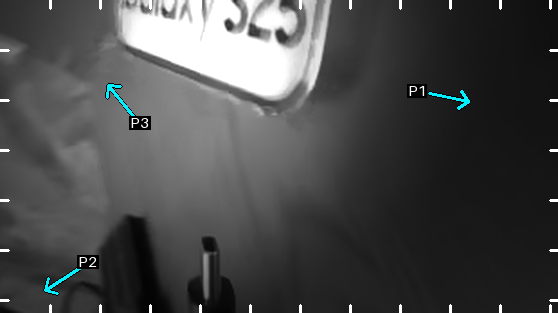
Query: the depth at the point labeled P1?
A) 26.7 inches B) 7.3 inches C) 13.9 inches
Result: C)
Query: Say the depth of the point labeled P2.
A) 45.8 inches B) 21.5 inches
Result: A)
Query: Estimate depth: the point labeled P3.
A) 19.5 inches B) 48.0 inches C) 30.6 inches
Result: C)
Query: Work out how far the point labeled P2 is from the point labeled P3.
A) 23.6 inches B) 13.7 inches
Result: A)
